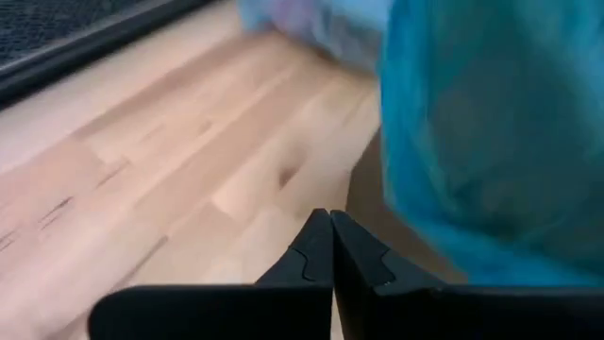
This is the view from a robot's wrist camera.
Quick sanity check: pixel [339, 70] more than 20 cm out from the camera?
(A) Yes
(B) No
A
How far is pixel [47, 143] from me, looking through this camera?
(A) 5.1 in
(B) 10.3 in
B
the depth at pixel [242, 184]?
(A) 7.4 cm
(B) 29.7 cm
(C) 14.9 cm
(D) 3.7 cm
B
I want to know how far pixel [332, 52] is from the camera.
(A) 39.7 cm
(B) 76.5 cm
A
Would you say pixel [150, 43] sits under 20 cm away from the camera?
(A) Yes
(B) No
B
